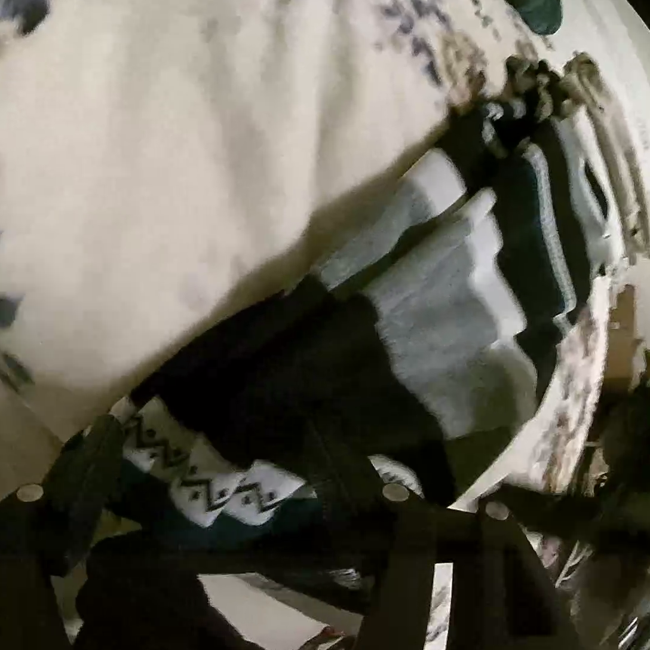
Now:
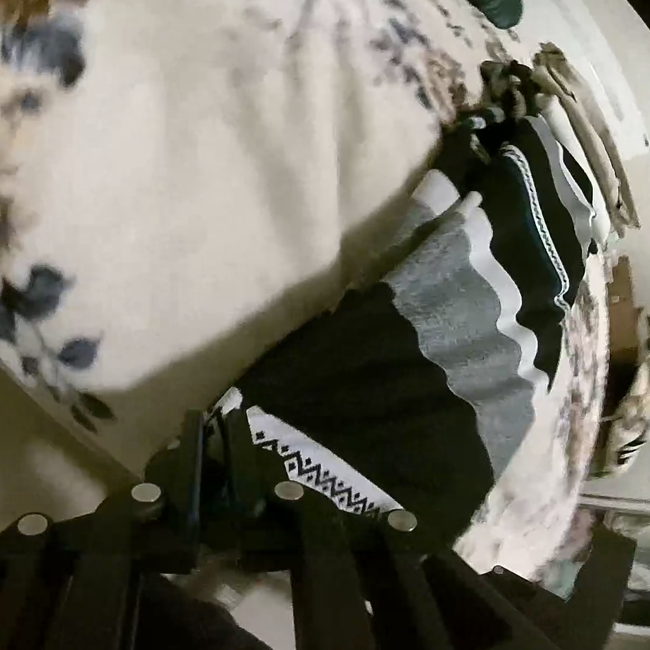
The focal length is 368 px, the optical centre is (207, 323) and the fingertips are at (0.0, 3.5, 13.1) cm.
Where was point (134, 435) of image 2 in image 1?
[54, 401]
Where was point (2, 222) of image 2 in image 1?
out of view
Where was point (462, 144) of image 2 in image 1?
[473, 129]
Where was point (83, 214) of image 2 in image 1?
[21, 169]
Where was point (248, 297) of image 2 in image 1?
[192, 267]
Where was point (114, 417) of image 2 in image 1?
[32, 380]
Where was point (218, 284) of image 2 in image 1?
[159, 252]
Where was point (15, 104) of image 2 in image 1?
out of view
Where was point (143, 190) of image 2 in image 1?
[88, 146]
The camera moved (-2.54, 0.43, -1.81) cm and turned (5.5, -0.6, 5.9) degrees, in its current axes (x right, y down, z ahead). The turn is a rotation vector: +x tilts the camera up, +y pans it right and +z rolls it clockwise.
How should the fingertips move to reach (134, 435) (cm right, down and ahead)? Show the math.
Match in image 1: (54, 401)
Lens distortion: too large to triangulate
Depth ≈ 16.3 cm
Right of the camera ≈ -3.4 cm
Down from the camera ≈ 5.2 cm
From the fingertips = (right, down, depth) − fingertips = (-3.4, 5.2, 16.3) − (0.0, 3.5, 13.1) = (-3.4, 1.7, 3.2) cm
Between the fingers? no
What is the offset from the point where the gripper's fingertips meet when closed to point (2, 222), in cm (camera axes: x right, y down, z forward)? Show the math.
Match in image 1: out of view, so can't triangulate
Depth ≈ 13.6 cm
Right of the camera ≈ -8.8 cm
Down from the camera ≈ -4.4 cm
From the fingertips = (right, down, depth) − fingertips = (-8.8, -4.4, 13.6) − (0.0, 3.5, 13.1) = (-8.8, -7.9, 0.5) cm
Between the fingers? no
